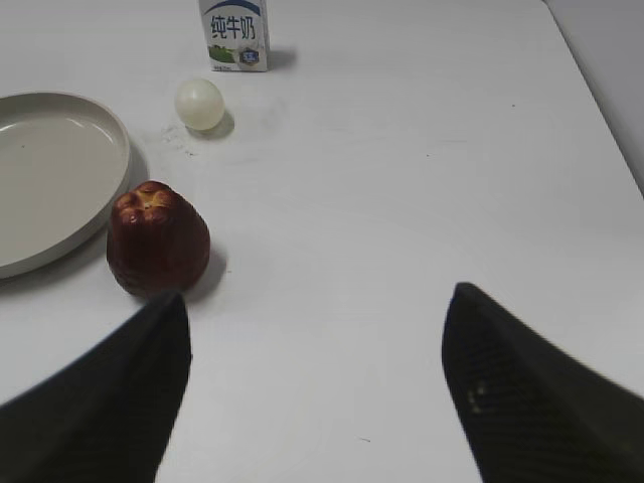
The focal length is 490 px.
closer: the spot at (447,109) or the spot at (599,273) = spot at (599,273)
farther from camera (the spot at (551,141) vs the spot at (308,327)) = spot at (551,141)
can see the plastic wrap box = False.
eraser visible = False.
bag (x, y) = Not in view.
